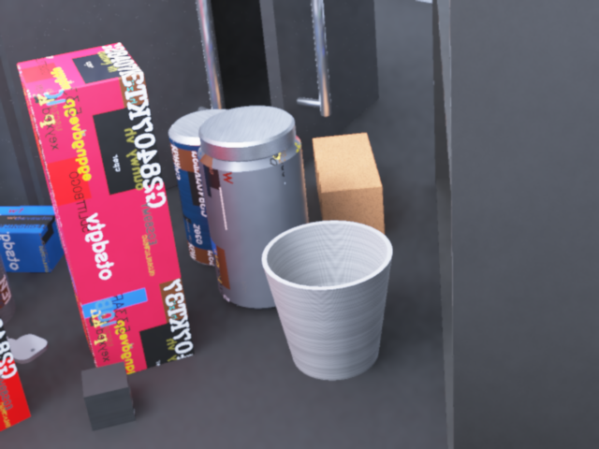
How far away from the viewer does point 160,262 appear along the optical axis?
638mm

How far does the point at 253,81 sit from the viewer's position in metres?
1.128

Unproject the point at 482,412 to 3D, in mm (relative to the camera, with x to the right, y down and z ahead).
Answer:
(73, 75, 365)

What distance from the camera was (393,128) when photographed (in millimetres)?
1008

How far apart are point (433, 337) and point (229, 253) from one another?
16.6 cm

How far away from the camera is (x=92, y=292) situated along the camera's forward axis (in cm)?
62.9

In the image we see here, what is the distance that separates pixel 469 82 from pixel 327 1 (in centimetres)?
65.8

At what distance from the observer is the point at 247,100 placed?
1.075 m

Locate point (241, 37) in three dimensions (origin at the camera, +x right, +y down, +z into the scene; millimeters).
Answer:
(-72, -229, 1127)

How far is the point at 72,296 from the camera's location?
2.520ft

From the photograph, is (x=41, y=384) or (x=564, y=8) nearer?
(x=564, y=8)

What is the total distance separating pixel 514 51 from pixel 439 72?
54.6 cm

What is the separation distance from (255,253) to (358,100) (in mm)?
390

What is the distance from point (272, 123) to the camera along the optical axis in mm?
681

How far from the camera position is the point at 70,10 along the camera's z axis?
79.1 cm

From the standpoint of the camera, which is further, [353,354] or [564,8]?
[353,354]

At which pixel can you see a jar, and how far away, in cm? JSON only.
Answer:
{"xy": [250, 195], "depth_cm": 66.9}

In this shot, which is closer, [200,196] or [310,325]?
[310,325]
